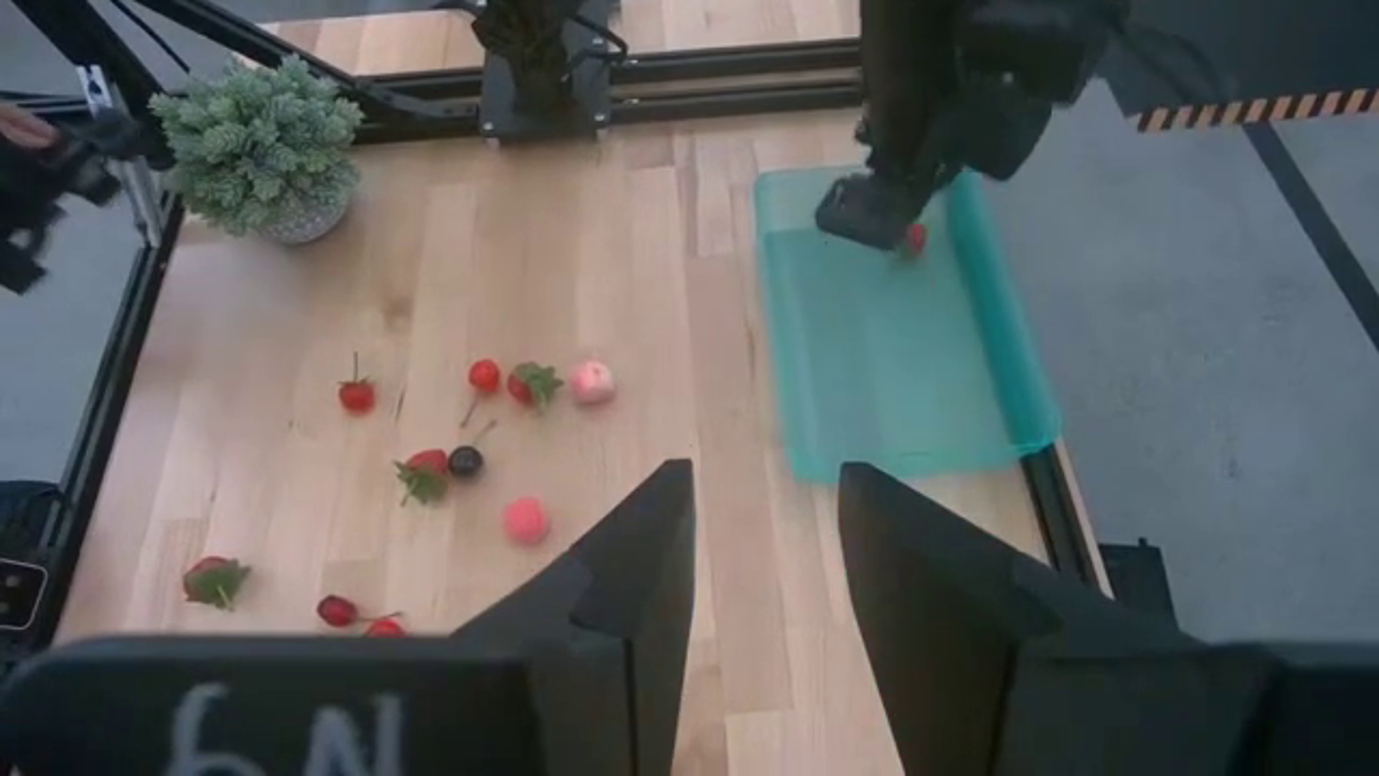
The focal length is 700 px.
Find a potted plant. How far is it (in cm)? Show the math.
Position in the image: (261, 126)
Edges: (244, 65), (291, 242)
Apparent span = sqrt((291 - 244)^2 + (242 - 65)^2) = 183 px
True span ≈ 13.7 cm
Depth = focal length * true span / apparent span = 700 * 13.7 / 183 = 52.4 cm
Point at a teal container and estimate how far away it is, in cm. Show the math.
Position in the image: (912, 386)
Edges: (770, 336), (1016, 301)
Apparent span = sqrt((1016 - 770)^2 + (336 - 301)^2) = 248 px
True span ≈ 19.3 cm
Depth = focal length * true span / apparent span = 700 * 19.3 / 248 = 54.5 cm
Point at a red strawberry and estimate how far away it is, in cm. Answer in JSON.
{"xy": [533, 384], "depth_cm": 54.0}
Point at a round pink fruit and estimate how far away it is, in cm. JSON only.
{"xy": [524, 514], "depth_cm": 50.3}
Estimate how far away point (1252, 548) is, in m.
1.333
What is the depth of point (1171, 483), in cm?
138.9
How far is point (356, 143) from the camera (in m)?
0.682
